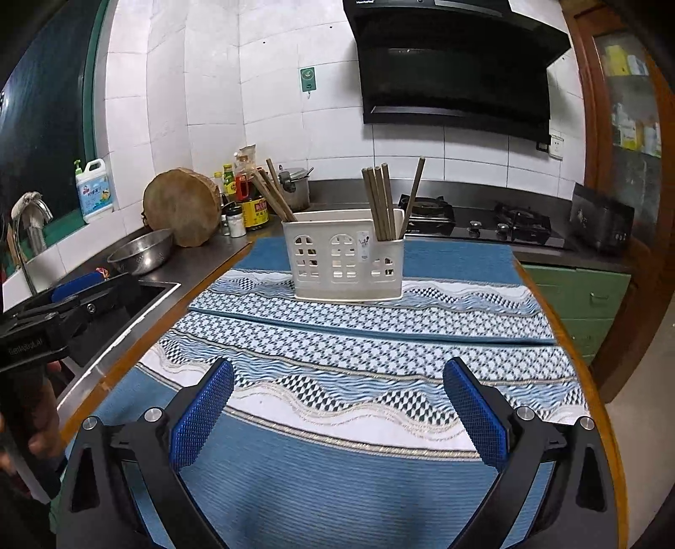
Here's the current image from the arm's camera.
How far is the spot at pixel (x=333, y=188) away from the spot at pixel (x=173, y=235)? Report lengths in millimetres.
752 millimetres
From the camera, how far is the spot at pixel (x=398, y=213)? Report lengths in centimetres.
41.3 centimetres
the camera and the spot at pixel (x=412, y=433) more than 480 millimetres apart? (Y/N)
N
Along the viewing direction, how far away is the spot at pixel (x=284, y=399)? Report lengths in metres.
0.284 metres
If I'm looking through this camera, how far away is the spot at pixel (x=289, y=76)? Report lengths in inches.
36.8 inches
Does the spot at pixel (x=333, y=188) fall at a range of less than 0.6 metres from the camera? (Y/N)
N
